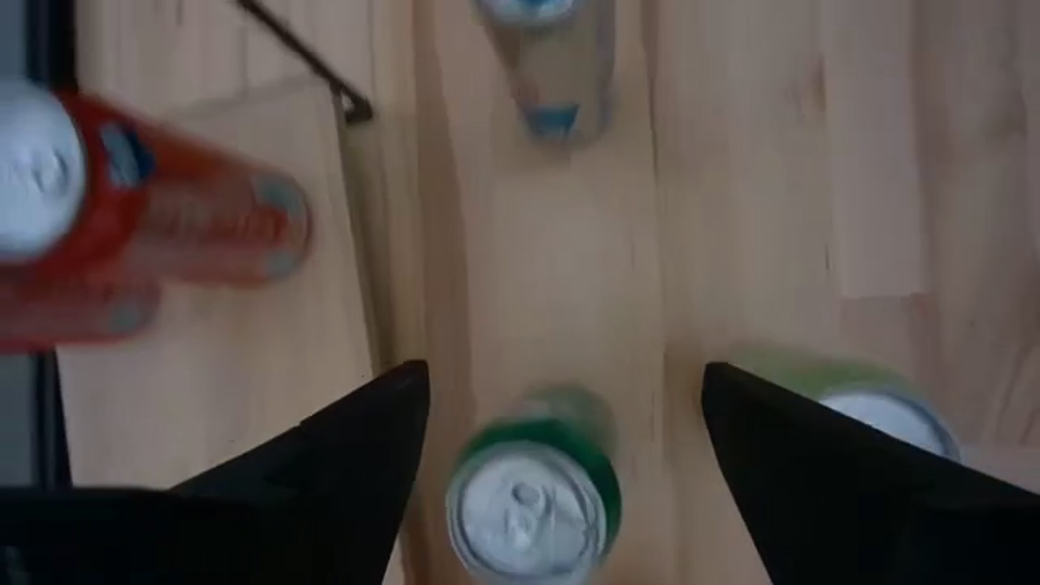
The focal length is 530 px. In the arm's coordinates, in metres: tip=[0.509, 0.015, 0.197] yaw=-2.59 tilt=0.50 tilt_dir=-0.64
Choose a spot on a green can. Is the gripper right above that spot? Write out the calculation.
Green can: pixel (532, 502)
Going straight down, the gripper lands at: (609, 369)
Offset right in the picture ~ -0.022 m
Offset up in the picture ~ -0.041 m
Picture right, in the arm's axes = (cos(yaw), sin(yaw)) = (cos(-2.59), sin(-2.59)) = (-0.852, -0.524)
Picture up, in the arm's axes = (-sin(yaw), cos(yaw)) = (0.524, -0.852)
Move = offset right * picture right + offset up * picture up = -0.022 * (-0.852, -0.524) + (-0.041) * (0.524, -0.852) = (-0.003, 0.046) m
Target = tip + move = (0.509, 0.015) + (-0.003, 0.046) = (0.506, 0.061) m
Distance to move = sqrt((-0.003)**2 + 0.046**2) = 0.046 m
Lined up (within 0.02 m)? 0.046 >= 0.02, so no
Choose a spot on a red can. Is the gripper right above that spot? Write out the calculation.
Red can: pixel (135, 205)
Going straight down, the gripper lands at: (609, 369)
Offset right in the picture ~ -0.148 m
Offset up in the picture ~ 0.057 m
Picture right, in the arm's axes = (cos(yaw), sin(yaw)) = (cos(-2.59), sin(-2.59)) = (-0.852, -0.524)
Picture up, in the arm's axes = (-sin(yaw), cos(yaw)) = (0.524, -0.852)
Move = offset right * picture right + offset up * picture up = -0.148 * (-0.852, -0.524) + 0.057 * (0.524, -0.852) = (0.156, 0.029) m
Target = tip + move = (0.509, 0.015) + (0.156, 0.029) = (0.665, 0.044) m
Distance to move = sqrt(0.156**2 + 0.029**2) = 0.159 m
Lined up (within 0.02 m)? 0.159 >= 0.02, so no
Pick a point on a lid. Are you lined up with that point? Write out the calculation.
Lid: pixel (41, 148)
Going straight down, the gripper lands at: (609, 369)
Offset right in the picture ~ -0.160 m
Offset up in the picture ~ 0.069 m
Picture right, in the arm's axes = (cos(yaw), sin(yaw)) = (cos(-2.59), sin(-2.59)) = (-0.852, -0.524)
Picture up, in the arm's axes = (-sin(yaw), cos(yaw)) = (0.524, -0.852)
Move = offset right * picture right + offset up * picture up = -0.160 * (-0.852, -0.524) + 0.069 * (0.524, -0.852) = (0.172, 0.025) m
Target = tip + move = (0.509, 0.015) + (0.172, 0.025) = (0.681, 0.040) m
Distance to move = sqrt(0.172**2 + 0.025**2) = 0.174 m
Lined up (within 0.02 m)? 0.174 >= 0.02, so no
